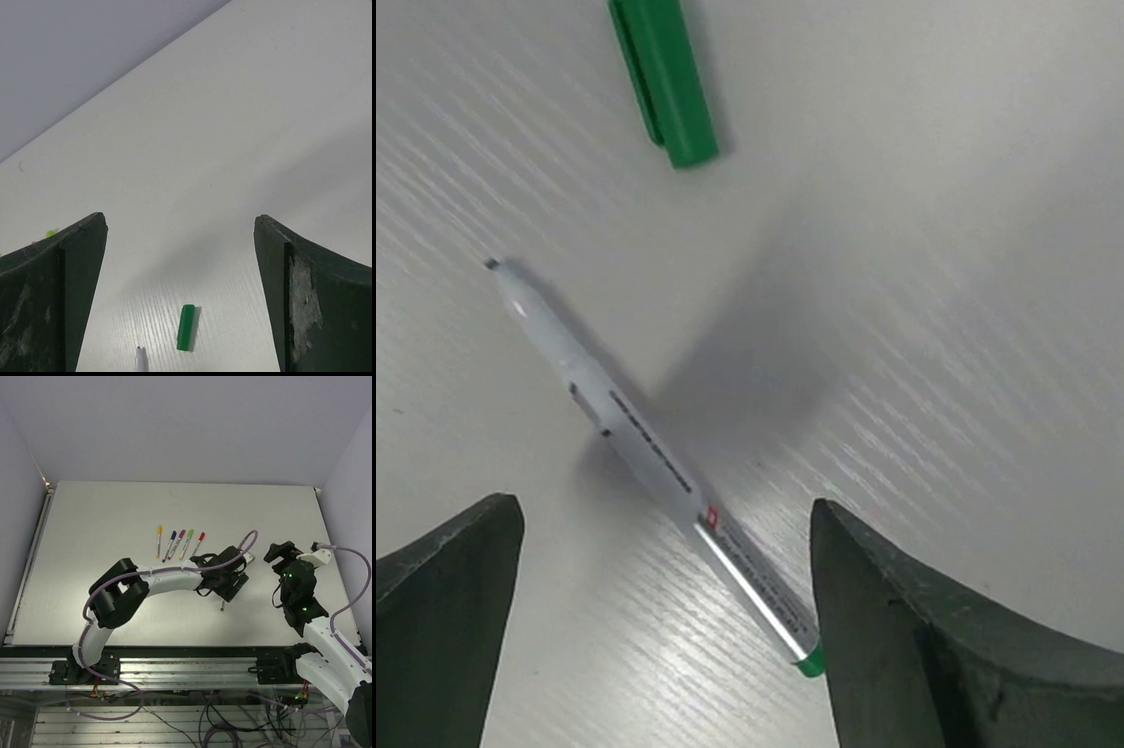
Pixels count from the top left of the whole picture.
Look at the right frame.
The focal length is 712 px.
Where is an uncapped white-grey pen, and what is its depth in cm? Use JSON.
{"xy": [654, 461], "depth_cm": 17.2}
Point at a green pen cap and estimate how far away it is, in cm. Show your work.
Pixel: (665, 75)
Opposite edges: (632, 83), (697, 66)
Size in pixels = sqrt((697 - 632)^2 + (83 - 66)^2) = 67 px
Real size: about 1.4 cm
Distance = focal length * real size / size in pixels = 712 * 1.4 / 67 = 14.9 cm
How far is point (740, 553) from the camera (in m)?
0.176
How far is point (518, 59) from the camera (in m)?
0.150
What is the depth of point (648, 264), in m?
0.163
